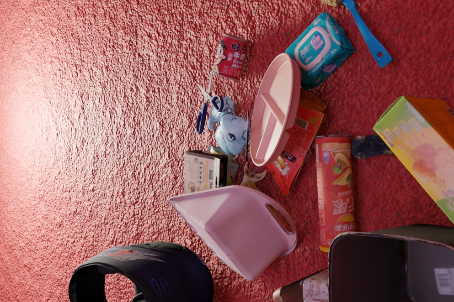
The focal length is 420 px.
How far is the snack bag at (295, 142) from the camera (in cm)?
86.5
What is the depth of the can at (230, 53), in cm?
96.5
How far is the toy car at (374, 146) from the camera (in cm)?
75.3
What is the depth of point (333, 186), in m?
0.751
